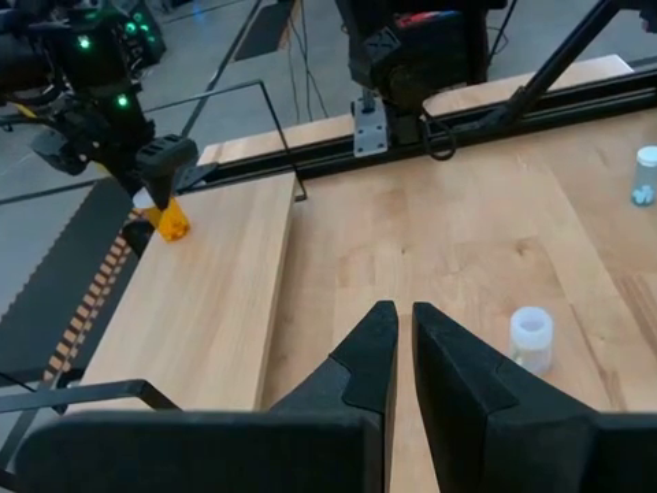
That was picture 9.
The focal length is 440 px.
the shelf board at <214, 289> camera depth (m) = 0.50
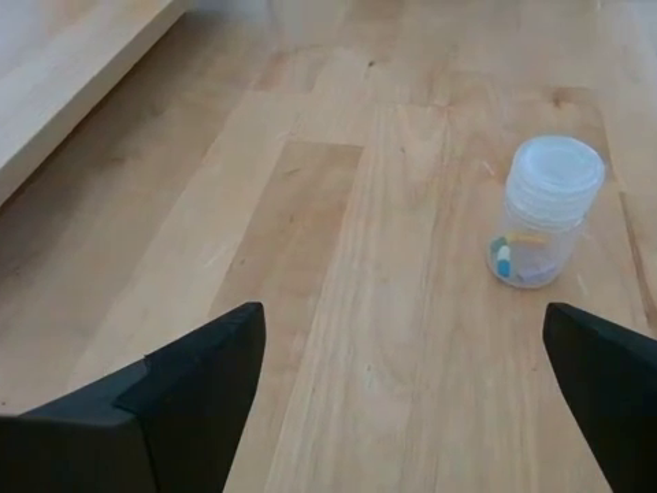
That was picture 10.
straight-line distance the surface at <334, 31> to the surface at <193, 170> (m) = 0.18
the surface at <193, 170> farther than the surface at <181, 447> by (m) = 0.19
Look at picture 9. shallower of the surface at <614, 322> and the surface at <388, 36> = surface at <614, 322>
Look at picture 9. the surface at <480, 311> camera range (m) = 0.43
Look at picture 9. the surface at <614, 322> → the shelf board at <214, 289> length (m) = 0.40
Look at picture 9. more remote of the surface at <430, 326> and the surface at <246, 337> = surface at <246, 337>
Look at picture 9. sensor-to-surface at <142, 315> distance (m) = 0.50
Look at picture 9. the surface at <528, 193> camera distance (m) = 0.52
